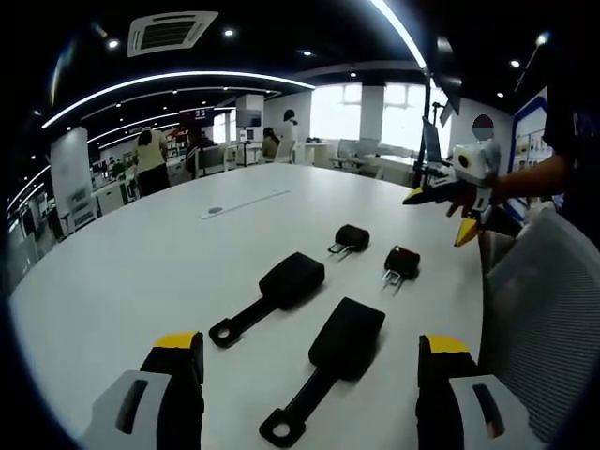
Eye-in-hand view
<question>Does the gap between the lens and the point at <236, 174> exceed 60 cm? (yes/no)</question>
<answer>Yes</answer>
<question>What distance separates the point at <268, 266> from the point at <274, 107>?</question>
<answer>671.2 cm</answer>
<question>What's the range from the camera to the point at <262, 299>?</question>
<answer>21.7 cm</answer>
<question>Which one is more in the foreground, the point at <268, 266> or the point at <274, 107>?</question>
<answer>The point at <268, 266></answer>
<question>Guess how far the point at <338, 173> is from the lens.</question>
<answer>87.7 cm</answer>
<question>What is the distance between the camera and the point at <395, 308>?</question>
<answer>21.8 cm</answer>
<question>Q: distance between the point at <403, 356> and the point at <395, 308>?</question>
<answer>6.8 cm</answer>
